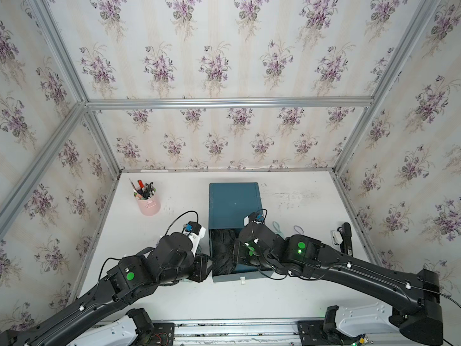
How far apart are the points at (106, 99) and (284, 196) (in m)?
0.900
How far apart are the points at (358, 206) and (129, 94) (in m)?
1.155
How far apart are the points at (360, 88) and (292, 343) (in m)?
0.995
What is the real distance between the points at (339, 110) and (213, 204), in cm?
72.8
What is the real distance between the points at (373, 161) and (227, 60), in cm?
74.8
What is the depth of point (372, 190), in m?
1.033
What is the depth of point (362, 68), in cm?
89.4
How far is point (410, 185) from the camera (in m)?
0.846
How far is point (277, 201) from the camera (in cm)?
110.8
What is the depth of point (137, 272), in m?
0.468
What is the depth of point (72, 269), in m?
0.894
